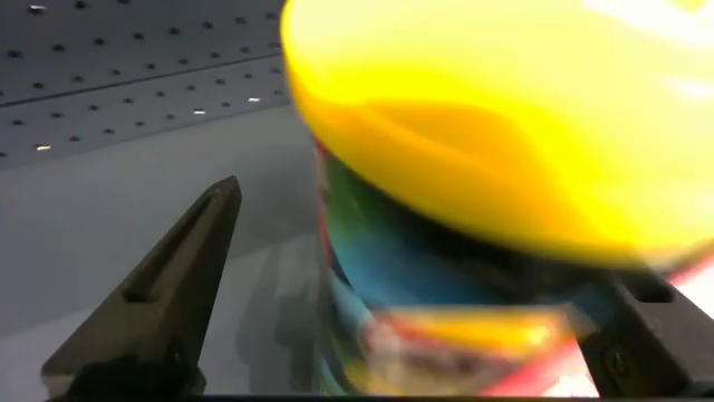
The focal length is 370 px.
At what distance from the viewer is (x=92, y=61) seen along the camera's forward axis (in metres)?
0.26

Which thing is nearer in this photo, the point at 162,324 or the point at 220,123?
the point at 162,324

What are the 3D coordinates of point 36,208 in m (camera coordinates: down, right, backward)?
(-0.002, -0.229, -0.263)

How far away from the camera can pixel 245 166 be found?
300 millimetres

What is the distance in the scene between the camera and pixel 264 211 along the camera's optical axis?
0.902 feet

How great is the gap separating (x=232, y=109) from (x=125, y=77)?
85mm

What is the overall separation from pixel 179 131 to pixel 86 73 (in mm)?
76

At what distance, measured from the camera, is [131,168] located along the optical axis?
29.1 centimetres

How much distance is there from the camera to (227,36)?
28.8 centimetres

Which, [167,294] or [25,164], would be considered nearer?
[167,294]

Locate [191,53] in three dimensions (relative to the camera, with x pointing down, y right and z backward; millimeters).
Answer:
(-123, -127, -285)

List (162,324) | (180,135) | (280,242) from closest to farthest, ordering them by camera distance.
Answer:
(162,324) → (280,242) → (180,135)

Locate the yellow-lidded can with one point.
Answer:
(491, 123)

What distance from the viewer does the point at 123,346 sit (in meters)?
0.07

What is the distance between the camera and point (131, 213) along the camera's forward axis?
0.870 ft

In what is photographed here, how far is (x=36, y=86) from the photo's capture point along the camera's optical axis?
0.26 metres

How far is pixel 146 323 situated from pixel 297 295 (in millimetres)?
164

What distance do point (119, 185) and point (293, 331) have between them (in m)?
0.18
